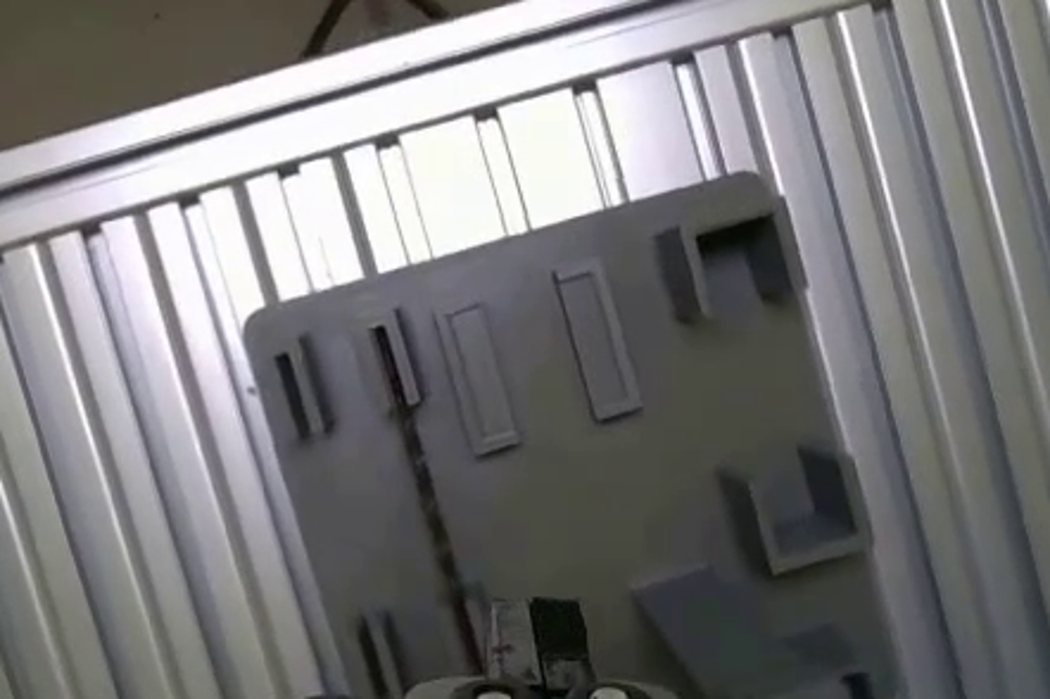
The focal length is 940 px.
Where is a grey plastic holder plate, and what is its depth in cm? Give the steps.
Pixel: (609, 369)
Opposite edges: (320, 580), (834, 441)
Size in the image = √((834 - 320)² + (580 - 441)²) = 532 px
Physical size ≈ 20.4 cm
Depth = focal length × physical size / size in the image = 940 × 20.4 / 532 = 36.0 cm
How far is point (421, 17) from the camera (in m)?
0.89
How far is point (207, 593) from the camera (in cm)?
36.9
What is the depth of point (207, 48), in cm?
111.0
